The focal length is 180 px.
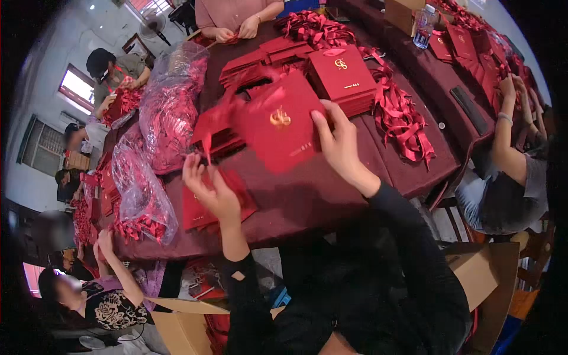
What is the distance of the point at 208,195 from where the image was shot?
275 millimetres

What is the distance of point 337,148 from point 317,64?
0.261 metres

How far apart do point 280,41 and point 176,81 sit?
16.98 inches

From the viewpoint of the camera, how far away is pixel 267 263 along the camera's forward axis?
110.1cm

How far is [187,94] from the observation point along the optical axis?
527 millimetres

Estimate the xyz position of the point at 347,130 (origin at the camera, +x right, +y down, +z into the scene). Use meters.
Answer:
(0.098, -0.074, 0.262)

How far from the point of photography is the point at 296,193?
0.438 metres

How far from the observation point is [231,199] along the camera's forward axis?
0.935 ft

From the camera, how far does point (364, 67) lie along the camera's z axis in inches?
15.00

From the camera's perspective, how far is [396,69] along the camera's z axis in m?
0.444

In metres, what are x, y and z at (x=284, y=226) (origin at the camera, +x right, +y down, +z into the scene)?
(0.002, 0.120, 0.443)

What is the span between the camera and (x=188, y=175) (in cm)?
26.9

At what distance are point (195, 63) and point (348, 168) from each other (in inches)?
28.32

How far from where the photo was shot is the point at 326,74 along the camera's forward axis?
0.380 meters

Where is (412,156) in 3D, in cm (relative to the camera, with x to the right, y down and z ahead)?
(32.0, -5.4, 36.8)
